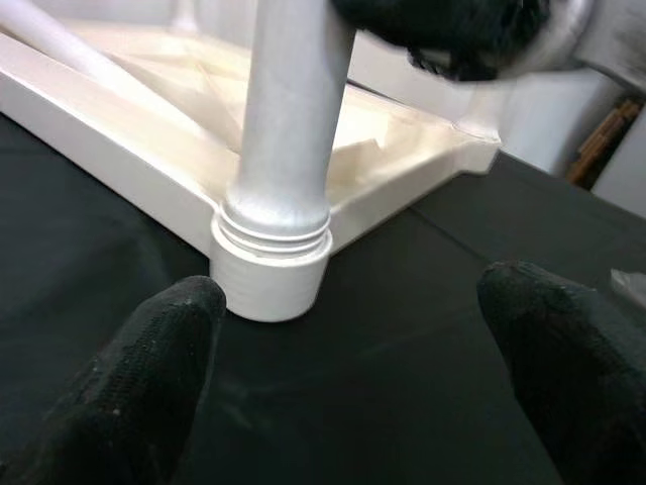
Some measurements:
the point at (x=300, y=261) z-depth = 7.3 in
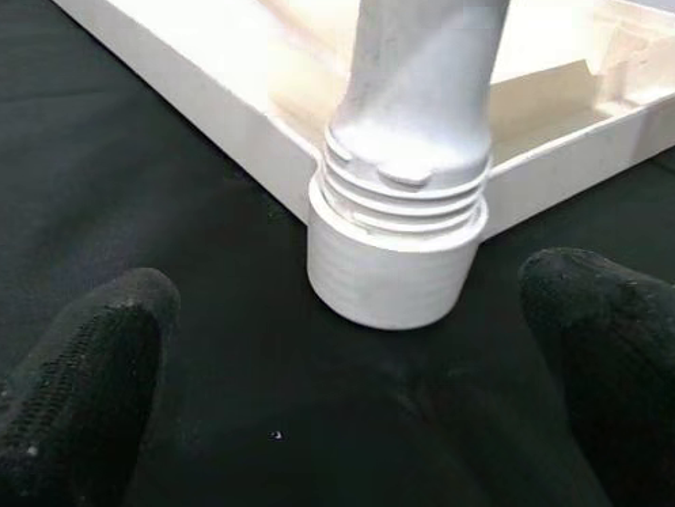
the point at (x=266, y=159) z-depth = 8.6 in
